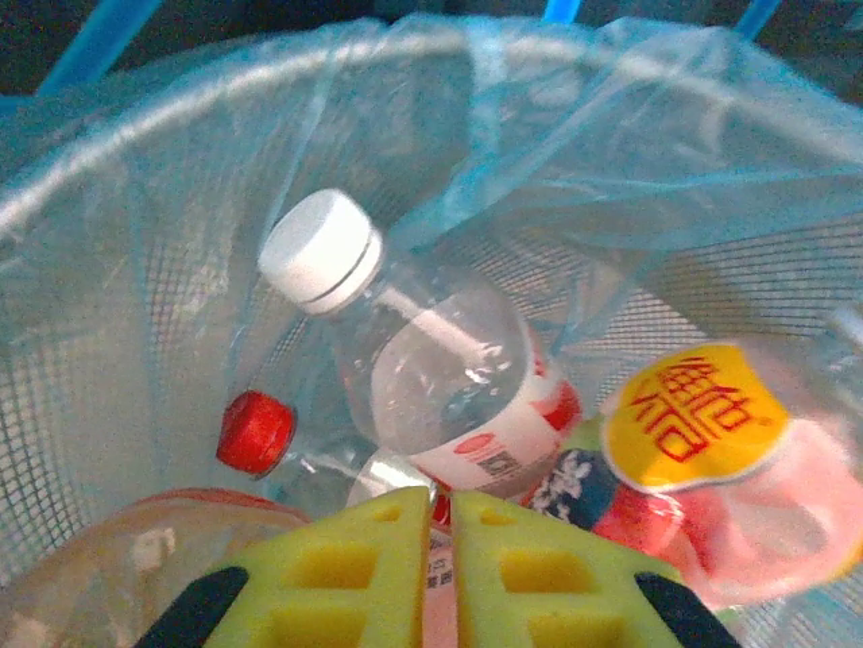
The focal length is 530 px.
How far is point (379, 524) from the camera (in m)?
0.075
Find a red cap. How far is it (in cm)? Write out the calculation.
Position in the image: (256, 421)
Opposite edges: (243, 470), (268, 395)
Size in the image = √((268 − 243)² + (470 − 395)²) = 79 px
Physical size ≈ 2.9 cm
Depth = focal length × physical size / size in the image = 530 × 2.9 / 79 = 19.5 cm
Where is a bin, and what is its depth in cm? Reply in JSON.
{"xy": [645, 178], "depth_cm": 14.7}
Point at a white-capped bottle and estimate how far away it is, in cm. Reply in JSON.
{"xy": [451, 381], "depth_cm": 16.2}
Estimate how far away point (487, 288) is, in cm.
16.4
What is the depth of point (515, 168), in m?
0.153
